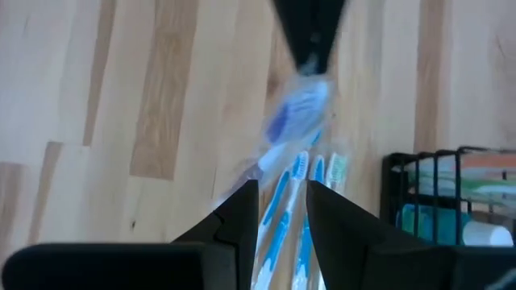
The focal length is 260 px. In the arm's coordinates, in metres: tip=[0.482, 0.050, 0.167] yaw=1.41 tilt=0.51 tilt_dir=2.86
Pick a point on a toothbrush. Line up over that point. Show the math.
Toothbrush: at (300, 168)
Spot straight below the gripper: (256, 187)
Gap right in the image ≈ 0.046 m
Gap up in the image ≈ 0.020 m
Image right, in the arm's axes = (cos(yaw), sin(yaw)) = (cos(1.41), sin(1.41)) = (0.160, 0.987)
Image up, in the arm's axes = (-sin(yaw), cos(yaw)) = (-0.987, 0.160)
Move = gap right * image right + gap up * image up = 0.046 * (0.160, 0.987) + 0.020 * (-0.987, 0.160) = (-0.012, 0.049) m
Goal = tip + move = (0.482, 0.050) + (-0.012, 0.049) = (0.470, 0.099) m
Length of the move = sqrt((-0.012)^2 + 0.049^2) = 0.050 m
Lined up before moving (within 0.02 m)? 0.050 >= 0.02, so no
